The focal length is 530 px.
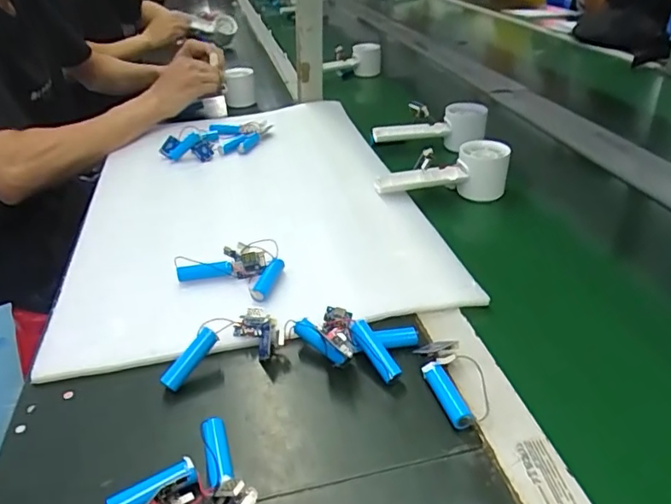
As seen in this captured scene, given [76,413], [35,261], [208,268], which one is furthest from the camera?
[35,261]

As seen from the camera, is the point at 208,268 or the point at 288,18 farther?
the point at 288,18

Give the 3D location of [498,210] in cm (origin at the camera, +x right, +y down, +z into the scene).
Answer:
(20.1, -5.1, 66.0)

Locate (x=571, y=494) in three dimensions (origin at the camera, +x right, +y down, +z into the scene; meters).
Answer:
(0.136, 0.139, 0.307)

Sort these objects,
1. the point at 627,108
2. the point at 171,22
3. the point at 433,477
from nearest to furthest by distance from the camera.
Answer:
the point at 433,477 → the point at 171,22 → the point at 627,108

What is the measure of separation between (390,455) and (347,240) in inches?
20.82

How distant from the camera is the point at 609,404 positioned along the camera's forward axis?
0.659m

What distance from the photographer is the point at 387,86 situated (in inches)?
46.48

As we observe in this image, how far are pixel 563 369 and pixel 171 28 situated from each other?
1144 mm

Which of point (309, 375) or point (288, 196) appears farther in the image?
point (288, 196)

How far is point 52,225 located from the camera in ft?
2.944

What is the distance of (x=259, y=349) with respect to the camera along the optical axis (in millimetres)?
424

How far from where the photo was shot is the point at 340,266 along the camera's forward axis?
85.0 centimetres

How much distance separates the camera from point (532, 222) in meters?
0.660

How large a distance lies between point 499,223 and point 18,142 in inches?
24.34

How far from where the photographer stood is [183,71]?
86.8 cm

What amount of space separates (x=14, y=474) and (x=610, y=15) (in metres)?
1.556

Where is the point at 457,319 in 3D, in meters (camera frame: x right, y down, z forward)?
(0.100, 0.056, 0.440)

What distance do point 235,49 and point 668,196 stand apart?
1205 millimetres

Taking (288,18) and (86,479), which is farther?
(288,18)

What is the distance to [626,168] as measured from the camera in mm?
783

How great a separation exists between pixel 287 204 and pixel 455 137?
0.851 feet

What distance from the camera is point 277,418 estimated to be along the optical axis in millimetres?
360
